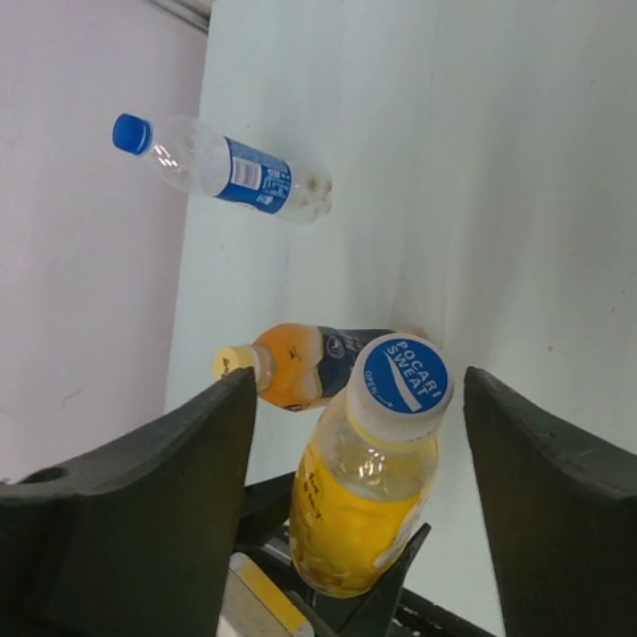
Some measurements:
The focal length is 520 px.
Prompt: Which side edge of the image does the blue cap at (134,132) fail to be nearer to than the orange bottle at (301,364), left or right?
Response: right

Prompt: Were both items moved onto the same ray from the camera without changing their distances, which would be the occluded one, the blue cap at (134,132) or the white cap at (400,388)?
Response: the blue cap

Prompt: If one person said the white cap at (400,388) is left of the blue cap at (134,132) and another said the blue cap at (134,132) is left of the white cap at (400,388), which claim would be wrong, the first claim or the second claim?
Response: the first claim

Prompt: Assuming they are the same real size, which would fill more of this camera's frame, the white cap at (400,388) or the orange bottle at (301,364)?
Response: the white cap

Prompt: If a robot mixed up left and right and fetched what it thought was the left one of the white cap at (400,388) and the yellow cap at (234,358) in this image, which would it bring, the yellow cap at (234,358) or the white cap at (400,388)?
Response: the white cap

